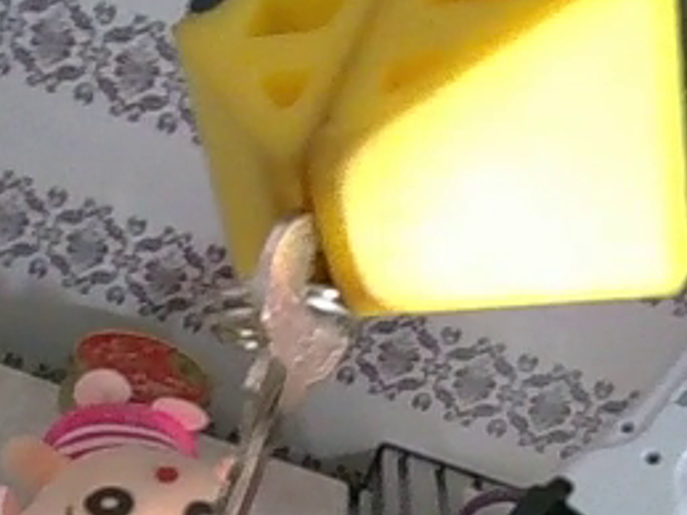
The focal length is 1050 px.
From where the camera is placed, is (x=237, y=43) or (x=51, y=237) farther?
(x=51, y=237)

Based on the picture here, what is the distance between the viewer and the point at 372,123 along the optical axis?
0.087 m

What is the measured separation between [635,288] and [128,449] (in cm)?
41.4

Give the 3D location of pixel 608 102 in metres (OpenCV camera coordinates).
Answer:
(0.023, -0.013, 0.094)

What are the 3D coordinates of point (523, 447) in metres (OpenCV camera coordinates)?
(0.134, 0.142, 0.778)

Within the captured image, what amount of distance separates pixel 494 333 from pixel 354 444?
135 millimetres

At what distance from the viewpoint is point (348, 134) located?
88 millimetres

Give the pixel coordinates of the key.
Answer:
(263, 343)

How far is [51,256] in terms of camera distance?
746 millimetres

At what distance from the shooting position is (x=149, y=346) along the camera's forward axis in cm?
70.8

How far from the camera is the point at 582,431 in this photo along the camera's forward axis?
2.532 feet

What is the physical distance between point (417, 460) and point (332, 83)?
700 mm

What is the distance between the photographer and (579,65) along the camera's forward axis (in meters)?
0.092

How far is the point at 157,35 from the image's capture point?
2.296 ft

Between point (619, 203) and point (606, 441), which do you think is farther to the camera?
point (606, 441)

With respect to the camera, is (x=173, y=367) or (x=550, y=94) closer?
(x=550, y=94)

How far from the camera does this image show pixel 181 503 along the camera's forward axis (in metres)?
0.453

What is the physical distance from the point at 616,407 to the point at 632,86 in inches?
27.74
